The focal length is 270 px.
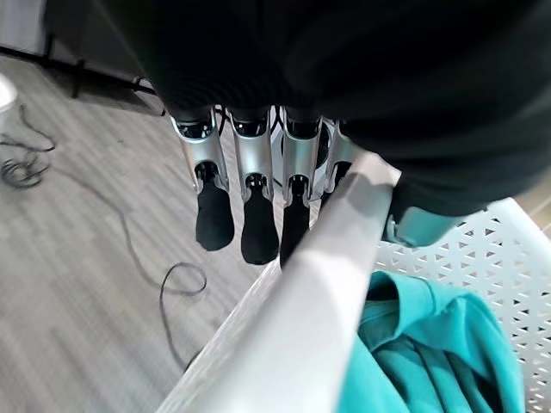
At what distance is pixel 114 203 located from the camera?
1013 mm

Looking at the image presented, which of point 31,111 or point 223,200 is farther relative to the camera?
point 31,111

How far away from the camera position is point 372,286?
0.168 meters

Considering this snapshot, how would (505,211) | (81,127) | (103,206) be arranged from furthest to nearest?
(81,127) > (103,206) > (505,211)

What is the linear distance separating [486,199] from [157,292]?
2.992 feet

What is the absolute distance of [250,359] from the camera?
4.8cm

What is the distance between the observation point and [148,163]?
4.449ft

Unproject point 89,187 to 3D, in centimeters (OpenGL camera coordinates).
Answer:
(-71.5, 13.1, -100.8)

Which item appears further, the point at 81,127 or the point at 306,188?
the point at 81,127

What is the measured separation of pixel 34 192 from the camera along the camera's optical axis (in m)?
0.866

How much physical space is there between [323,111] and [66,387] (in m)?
0.765

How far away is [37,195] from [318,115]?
1108mm

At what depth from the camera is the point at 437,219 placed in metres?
0.081

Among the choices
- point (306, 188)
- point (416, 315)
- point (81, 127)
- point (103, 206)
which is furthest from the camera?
point (81, 127)

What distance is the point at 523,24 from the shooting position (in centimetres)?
3.9

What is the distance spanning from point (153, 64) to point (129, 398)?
755mm

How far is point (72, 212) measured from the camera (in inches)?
35.06

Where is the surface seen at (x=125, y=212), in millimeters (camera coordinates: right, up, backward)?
(-586, 39, -1013)

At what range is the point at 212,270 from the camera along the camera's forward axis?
3.371 feet

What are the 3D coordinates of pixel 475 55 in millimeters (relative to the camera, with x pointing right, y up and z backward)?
(30, 26, -42)

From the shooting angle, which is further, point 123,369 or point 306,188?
point 123,369

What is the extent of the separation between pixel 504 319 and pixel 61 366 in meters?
0.783

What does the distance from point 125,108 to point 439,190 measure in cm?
202.3
